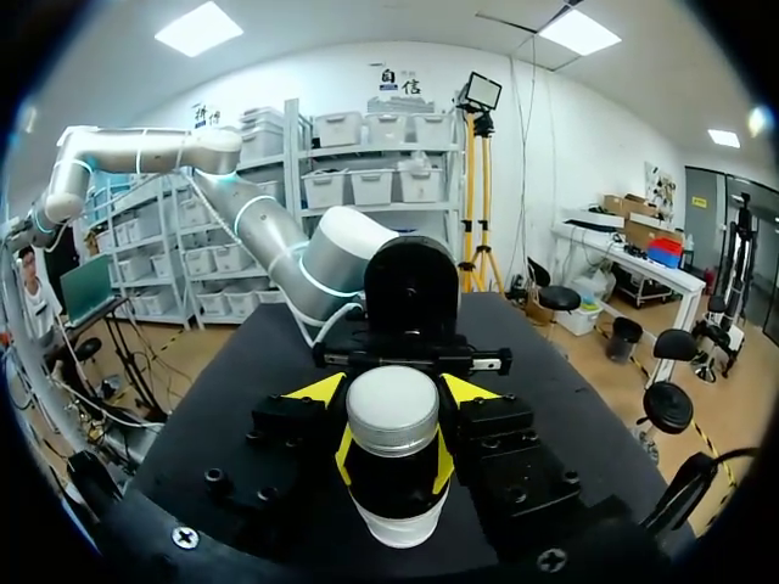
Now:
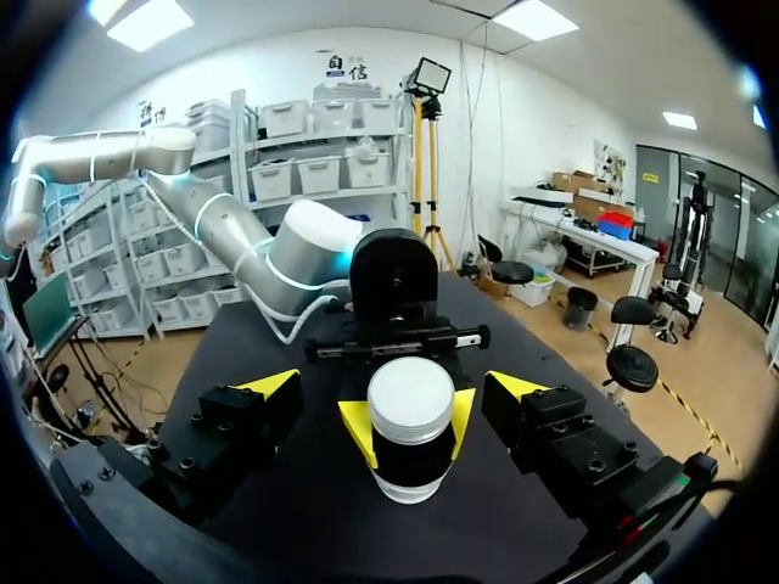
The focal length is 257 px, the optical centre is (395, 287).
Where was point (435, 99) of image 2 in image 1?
[487, 115]
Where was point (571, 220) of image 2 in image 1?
[621, 246]
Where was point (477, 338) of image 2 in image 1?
[497, 363]
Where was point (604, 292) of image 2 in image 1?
[649, 324]
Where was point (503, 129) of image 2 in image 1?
[555, 149]
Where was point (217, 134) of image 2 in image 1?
[271, 140]
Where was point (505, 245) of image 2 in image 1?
[555, 269]
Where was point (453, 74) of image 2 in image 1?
[504, 90]
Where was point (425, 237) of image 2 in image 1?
[475, 257]
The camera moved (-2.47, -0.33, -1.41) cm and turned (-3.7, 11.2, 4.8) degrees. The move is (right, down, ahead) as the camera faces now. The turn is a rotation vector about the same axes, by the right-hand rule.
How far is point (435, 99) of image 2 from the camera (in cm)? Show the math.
Match in image 1: (487, 115)
Lens distortion: too large to triangulate
Estimated depth ≈ 143.8 cm
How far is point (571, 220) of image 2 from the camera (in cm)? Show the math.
Match in image 1: (621, 246)
Lens distortion: too large to triangulate
Estimated depth ≈ 163.4 cm
